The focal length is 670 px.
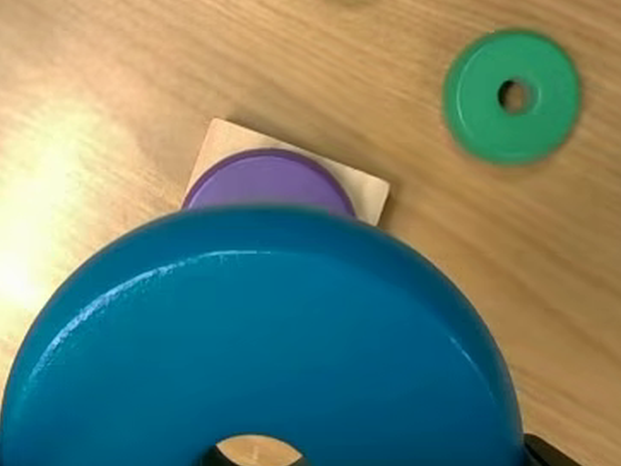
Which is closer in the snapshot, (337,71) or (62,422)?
(62,422)

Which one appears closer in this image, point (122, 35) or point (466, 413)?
point (466, 413)

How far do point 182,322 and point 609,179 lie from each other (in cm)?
28.7

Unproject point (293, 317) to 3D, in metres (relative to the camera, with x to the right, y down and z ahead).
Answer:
(-0.002, 0.009, 0.072)

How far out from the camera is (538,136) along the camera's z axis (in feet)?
0.956

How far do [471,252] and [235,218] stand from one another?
25.4 cm

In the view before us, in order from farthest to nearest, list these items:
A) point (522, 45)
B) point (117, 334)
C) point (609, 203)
point (609, 203) → point (522, 45) → point (117, 334)

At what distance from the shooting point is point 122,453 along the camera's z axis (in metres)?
0.076

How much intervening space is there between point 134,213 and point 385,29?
144 mm

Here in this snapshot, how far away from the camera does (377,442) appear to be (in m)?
0.076

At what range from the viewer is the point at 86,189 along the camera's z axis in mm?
309

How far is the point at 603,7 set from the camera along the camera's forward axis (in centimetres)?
30.4

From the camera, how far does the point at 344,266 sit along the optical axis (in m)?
0.072

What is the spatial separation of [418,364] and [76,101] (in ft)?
0.891

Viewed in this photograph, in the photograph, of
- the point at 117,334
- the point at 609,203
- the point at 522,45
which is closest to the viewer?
the point at 117,334

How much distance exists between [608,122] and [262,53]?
0.525ft

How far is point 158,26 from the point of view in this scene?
0.301m

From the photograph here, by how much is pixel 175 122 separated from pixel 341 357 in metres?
0.251

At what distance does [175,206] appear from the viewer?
31.1cm

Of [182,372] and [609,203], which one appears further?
[609,203]

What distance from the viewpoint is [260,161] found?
26.9 centimetres

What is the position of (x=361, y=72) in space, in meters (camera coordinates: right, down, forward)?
(0.023, -0.073, 0.306)

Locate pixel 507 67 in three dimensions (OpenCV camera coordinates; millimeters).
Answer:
(83, -70, 287)
